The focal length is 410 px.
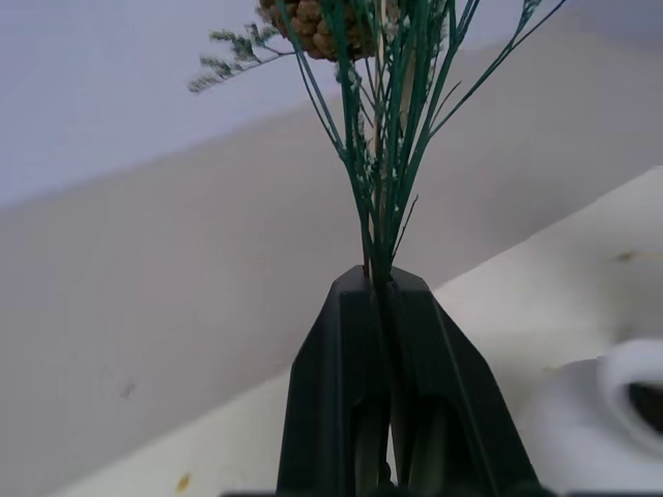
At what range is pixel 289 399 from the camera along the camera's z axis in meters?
0.064

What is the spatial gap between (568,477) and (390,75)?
0.529 feet

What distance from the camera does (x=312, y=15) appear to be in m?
0.095

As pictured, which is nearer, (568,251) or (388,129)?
(388,129)

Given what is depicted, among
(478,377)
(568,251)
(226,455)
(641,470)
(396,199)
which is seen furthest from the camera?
(568,251)

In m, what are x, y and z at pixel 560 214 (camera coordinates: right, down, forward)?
(0.246, -0.038, 0.437)

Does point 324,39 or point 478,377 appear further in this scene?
point 324,39

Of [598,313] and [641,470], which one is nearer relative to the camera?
[641,470]

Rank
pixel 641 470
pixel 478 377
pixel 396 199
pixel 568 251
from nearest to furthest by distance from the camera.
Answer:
pixel 478 377
pixel 396 199
pixel 641 470
pixel 568 251

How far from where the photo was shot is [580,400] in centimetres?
15.8

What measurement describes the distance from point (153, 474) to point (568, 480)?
251 mm

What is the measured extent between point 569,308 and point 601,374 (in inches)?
8.35

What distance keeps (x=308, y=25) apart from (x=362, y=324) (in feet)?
0.240

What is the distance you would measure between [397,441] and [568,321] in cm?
32.6

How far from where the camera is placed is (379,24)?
0.085 m

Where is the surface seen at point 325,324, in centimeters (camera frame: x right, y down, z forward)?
(-0.1, 1.4, 7.5)

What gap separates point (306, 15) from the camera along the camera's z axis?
0.097m

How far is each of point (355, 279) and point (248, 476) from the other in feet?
0.795

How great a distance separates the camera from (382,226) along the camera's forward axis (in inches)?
3.42

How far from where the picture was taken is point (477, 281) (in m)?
0.377

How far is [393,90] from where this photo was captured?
83mm

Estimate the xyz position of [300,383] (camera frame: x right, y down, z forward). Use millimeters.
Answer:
(-5, 21, 66)

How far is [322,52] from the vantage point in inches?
3.90
